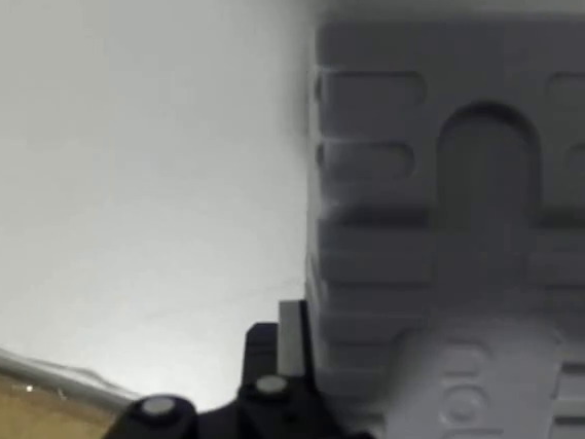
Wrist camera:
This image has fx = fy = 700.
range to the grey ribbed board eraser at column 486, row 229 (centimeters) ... 12.4
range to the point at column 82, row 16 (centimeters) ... 17.2
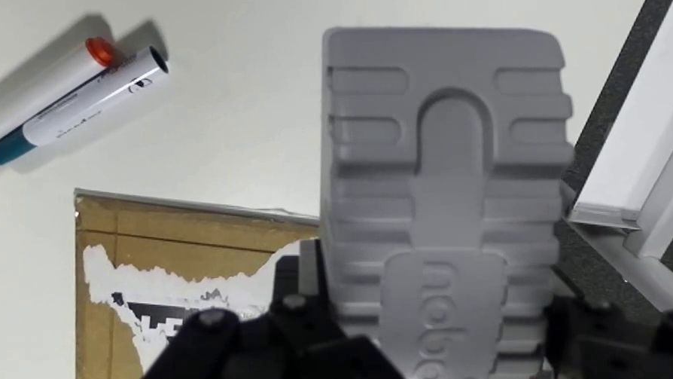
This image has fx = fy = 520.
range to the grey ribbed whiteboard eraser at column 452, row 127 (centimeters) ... 12.5
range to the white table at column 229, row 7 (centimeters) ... 29.6
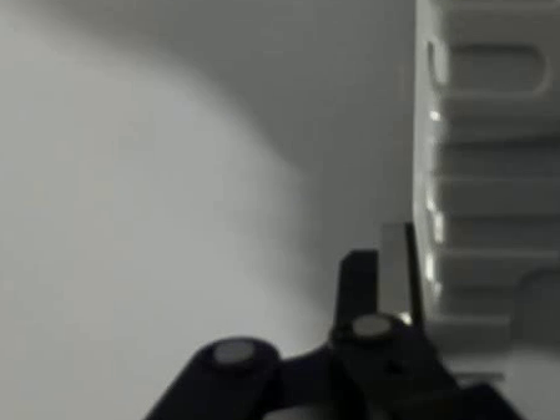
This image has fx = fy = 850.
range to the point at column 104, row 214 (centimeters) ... 20.0
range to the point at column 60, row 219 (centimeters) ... 20.4
